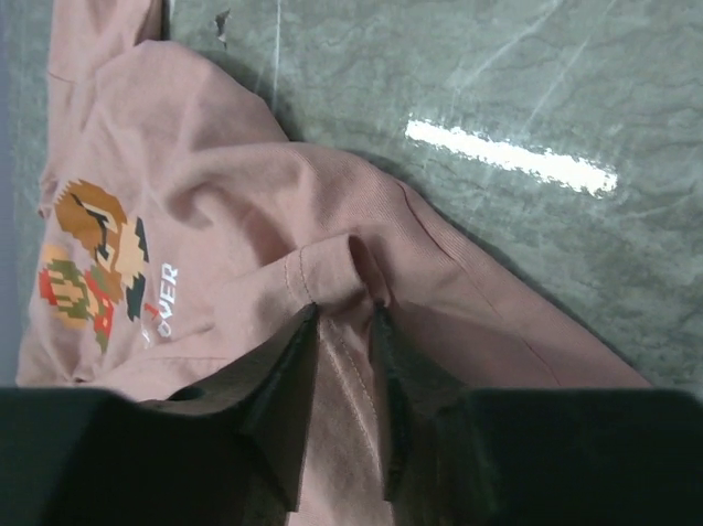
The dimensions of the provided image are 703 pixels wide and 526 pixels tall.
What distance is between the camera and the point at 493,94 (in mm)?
127

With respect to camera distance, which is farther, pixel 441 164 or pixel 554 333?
pixel 441 164

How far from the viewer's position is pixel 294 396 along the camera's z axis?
103 mm

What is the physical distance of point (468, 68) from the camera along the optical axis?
0.430 ft

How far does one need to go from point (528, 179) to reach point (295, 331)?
0.08 meters

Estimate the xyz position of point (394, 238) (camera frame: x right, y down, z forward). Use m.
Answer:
(0.014, -0.008, 0.140)

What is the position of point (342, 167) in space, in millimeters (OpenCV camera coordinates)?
(-3, -33, 148)

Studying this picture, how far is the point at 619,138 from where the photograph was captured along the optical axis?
10.6 cm

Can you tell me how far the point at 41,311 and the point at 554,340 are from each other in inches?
18.27

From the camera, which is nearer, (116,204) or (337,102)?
(337,102)

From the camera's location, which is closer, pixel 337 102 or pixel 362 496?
pixel 362 496

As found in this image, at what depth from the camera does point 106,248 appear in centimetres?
34.3

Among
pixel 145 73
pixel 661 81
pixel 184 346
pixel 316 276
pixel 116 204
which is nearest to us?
pixel 661 81

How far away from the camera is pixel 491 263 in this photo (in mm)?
129

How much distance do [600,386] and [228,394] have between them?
3.70 inches

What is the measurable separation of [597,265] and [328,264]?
8.0 centimetres

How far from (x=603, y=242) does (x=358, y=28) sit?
113 mm

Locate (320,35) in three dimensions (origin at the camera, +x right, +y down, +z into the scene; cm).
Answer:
(-1.2, -9.1, 17.1)

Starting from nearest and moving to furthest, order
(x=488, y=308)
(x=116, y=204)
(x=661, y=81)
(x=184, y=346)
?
1. (x=661, y=81)
2. (x=488, y=308)
3. (x=184, y=346)
4. (x=116, y=204)

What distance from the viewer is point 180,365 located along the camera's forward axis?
10.43 inches

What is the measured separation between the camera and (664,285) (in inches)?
4.07

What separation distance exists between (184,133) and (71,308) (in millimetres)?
316

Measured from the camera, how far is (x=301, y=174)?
153mm
